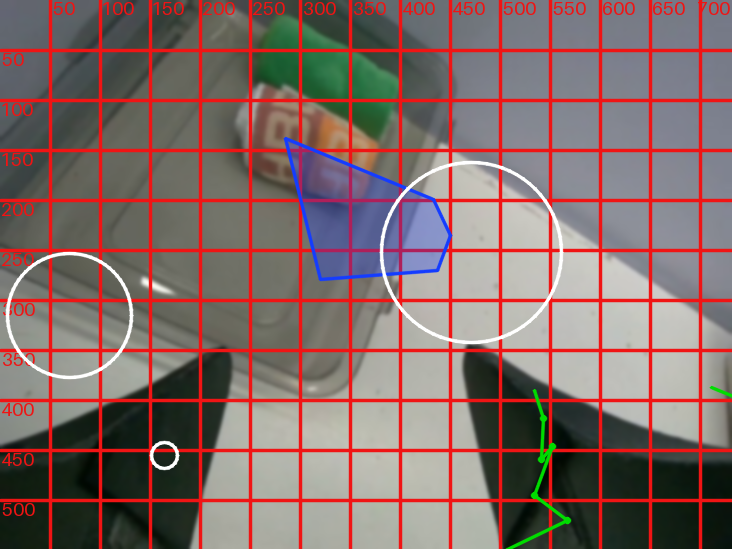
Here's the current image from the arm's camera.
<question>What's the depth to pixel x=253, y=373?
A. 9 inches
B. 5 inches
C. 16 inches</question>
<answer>C. 16 inches</answer>
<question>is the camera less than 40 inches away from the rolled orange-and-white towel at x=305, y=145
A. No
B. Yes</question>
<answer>B. Yes</answer>
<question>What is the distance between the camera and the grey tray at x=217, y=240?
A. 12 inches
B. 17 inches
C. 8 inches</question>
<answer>B. 17 inches</answer>
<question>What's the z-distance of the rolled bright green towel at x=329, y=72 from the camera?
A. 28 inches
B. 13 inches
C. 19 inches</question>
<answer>C. 19 inches</answer>
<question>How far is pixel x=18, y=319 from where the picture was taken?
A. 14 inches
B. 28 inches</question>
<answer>A. 14 inches</answer>
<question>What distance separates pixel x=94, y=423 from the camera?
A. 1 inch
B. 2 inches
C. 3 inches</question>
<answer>C. 3 inches</answer>
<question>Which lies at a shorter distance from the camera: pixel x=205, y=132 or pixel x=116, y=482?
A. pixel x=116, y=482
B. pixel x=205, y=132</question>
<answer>A. pixel x=116, y=482</answer>
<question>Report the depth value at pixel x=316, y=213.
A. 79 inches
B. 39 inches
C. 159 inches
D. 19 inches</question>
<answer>D. 19 inches</answer>
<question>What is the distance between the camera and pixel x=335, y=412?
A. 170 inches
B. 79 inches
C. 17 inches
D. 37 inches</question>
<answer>C. 17 inches</answer>
